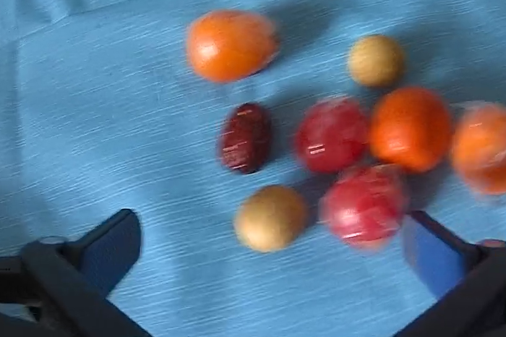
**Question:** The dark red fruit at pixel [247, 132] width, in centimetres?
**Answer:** around 2.2 cm

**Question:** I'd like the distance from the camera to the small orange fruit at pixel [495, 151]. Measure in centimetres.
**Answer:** around 16.9 cm

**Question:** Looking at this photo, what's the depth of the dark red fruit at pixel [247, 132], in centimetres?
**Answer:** around 19.3 cm

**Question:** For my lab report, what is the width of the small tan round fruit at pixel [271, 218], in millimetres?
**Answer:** around 30 mm

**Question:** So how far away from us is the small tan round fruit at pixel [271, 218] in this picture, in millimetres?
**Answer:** around 173 mm

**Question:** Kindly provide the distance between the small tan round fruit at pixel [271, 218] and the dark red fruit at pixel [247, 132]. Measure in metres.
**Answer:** around 0.039 m

